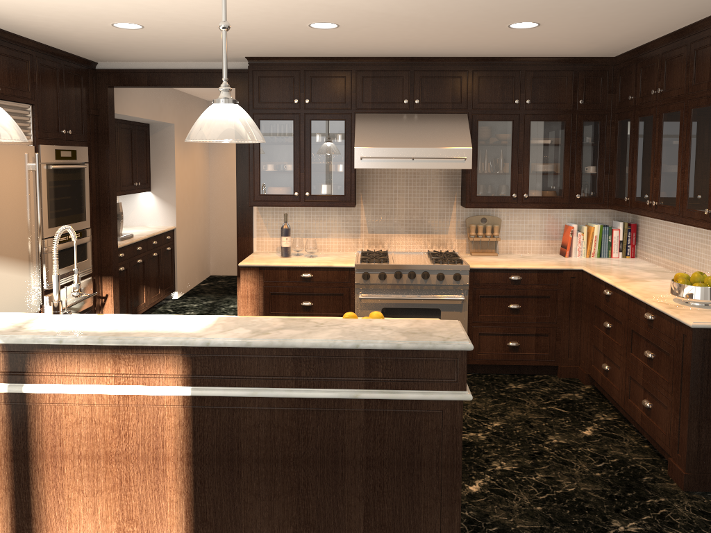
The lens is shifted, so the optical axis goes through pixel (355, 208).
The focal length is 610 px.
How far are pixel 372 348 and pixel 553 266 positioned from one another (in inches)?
121

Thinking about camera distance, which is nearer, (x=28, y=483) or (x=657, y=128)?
(x=28, y=483)

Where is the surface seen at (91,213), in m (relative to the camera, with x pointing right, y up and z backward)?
(-2.33, -0.04, -5.40)

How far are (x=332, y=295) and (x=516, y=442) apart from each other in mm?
1819

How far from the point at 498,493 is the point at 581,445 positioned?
2.75ft

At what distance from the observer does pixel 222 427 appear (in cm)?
226

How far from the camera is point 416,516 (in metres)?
2.27

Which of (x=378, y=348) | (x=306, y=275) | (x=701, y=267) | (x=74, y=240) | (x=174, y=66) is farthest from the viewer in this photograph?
(x=174, y=66)

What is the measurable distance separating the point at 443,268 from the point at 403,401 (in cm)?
267

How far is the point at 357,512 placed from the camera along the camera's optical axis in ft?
7.46

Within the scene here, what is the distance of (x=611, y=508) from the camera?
3.08 m

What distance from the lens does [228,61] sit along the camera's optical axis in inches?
211

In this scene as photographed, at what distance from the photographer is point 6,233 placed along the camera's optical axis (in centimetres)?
416

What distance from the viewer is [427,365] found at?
87.4 inches

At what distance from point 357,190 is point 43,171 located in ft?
8.27

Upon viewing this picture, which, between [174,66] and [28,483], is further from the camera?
[174,66]

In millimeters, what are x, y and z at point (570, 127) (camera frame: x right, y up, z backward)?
(1782, 674, -5085)

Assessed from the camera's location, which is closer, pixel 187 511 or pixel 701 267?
pixel 187 511

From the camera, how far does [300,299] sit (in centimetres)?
497

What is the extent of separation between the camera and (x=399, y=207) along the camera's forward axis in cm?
548

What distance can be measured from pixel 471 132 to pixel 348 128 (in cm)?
103

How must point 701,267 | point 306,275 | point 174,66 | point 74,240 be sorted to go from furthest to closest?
point 174,66, point 306,275, point 701,267, point 74,240

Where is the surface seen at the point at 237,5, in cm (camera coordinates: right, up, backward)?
(-65, 113, -340)
